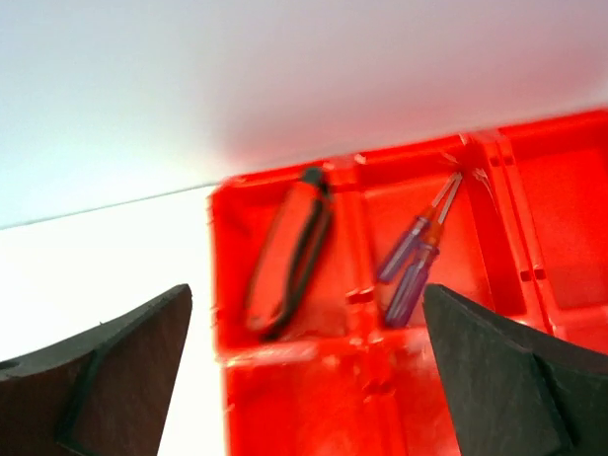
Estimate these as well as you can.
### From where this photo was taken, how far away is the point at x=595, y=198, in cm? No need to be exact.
35

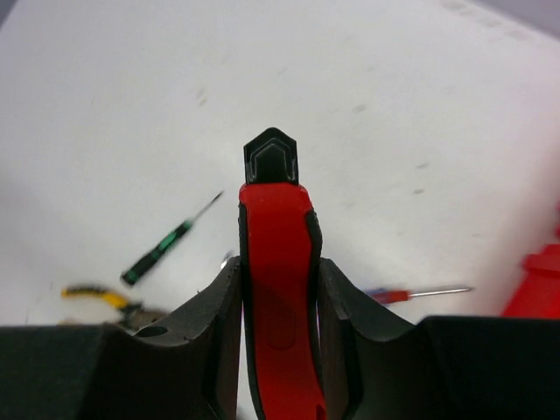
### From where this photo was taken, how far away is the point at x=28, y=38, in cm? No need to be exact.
47

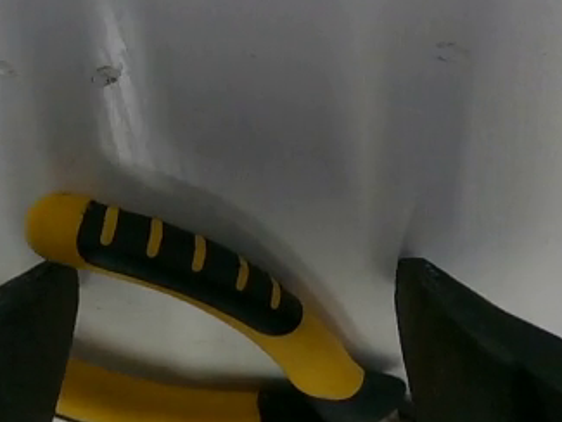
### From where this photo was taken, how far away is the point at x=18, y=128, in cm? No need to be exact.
13

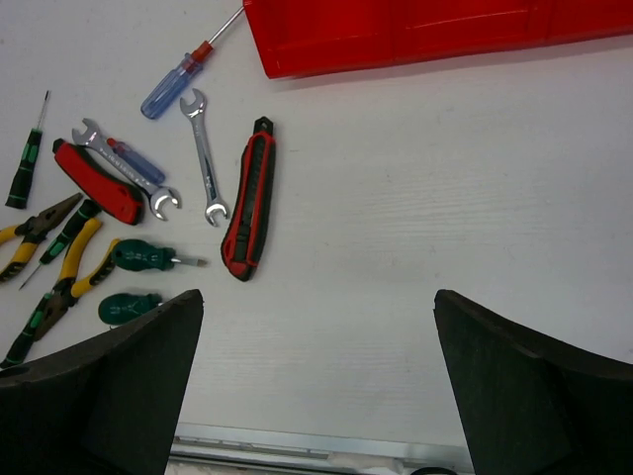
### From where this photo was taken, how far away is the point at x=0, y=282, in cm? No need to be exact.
46

